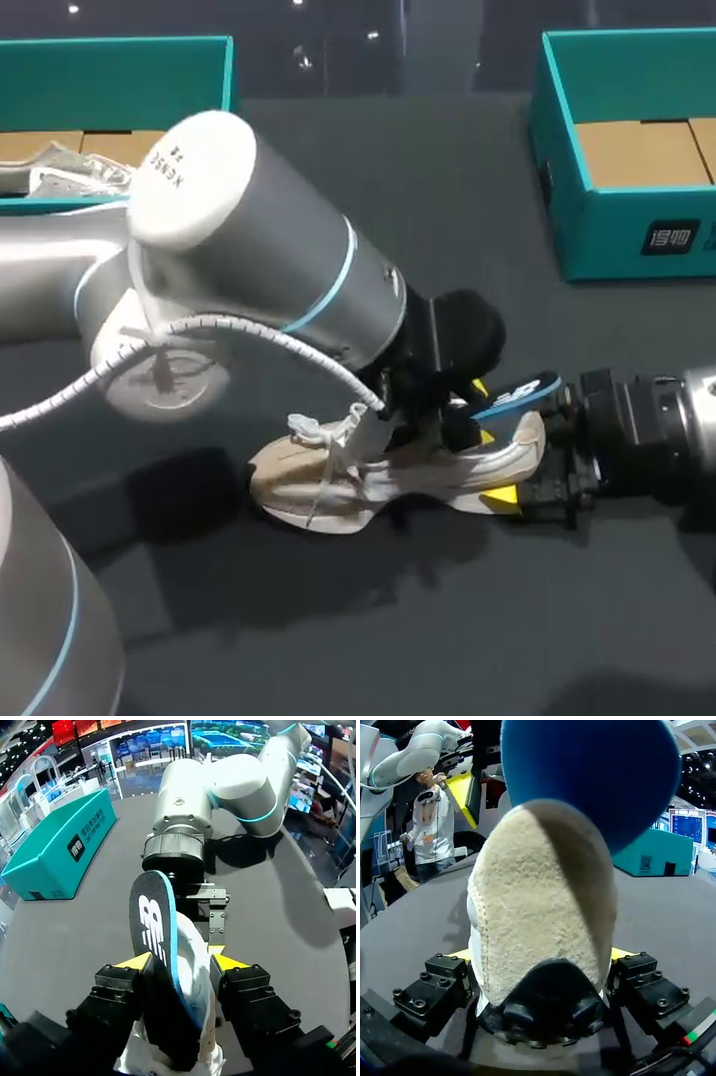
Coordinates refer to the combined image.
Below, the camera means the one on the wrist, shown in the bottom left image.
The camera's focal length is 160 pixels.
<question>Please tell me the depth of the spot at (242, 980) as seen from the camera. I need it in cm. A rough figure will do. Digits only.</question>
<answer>8</answer>
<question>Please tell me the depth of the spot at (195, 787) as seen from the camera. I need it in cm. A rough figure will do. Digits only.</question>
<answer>21</answer>
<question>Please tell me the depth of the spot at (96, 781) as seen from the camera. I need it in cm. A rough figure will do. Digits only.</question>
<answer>364</answer>
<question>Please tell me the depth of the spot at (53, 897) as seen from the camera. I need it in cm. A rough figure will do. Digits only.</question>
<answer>32</answer>
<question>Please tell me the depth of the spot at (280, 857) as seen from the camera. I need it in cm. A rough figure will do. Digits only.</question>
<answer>33</answer>
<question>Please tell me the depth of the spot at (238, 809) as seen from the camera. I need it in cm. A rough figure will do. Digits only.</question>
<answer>22</answer>
